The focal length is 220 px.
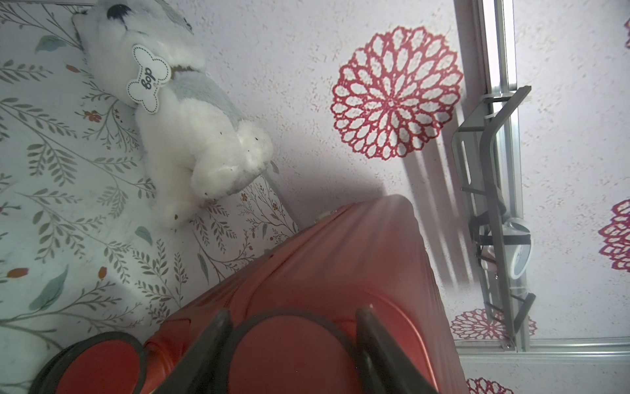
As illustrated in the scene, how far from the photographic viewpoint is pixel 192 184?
216 millimetres

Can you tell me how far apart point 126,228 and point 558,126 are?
1.984 feet

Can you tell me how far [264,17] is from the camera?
354 mm

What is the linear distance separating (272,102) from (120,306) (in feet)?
1.201

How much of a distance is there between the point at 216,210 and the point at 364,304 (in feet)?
0.912

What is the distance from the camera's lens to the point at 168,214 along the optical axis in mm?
235

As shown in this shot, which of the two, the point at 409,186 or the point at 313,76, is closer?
the point at 313,76

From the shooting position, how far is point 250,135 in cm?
26.0

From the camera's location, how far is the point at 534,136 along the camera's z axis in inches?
13.90

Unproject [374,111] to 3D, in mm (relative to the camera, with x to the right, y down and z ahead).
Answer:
(135, -142, 396)

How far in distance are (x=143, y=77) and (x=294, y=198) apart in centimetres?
37.0

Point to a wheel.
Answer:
(292, 358)

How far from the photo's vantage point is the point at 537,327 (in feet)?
1.915

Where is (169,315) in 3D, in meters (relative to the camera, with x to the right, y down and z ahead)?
(-0.140, 0.121, 0.238)

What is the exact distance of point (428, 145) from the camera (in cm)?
40.7

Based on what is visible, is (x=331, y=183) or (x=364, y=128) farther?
(x=331, y=183)

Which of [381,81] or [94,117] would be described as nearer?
[94,117]

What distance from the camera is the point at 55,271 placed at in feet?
0.583
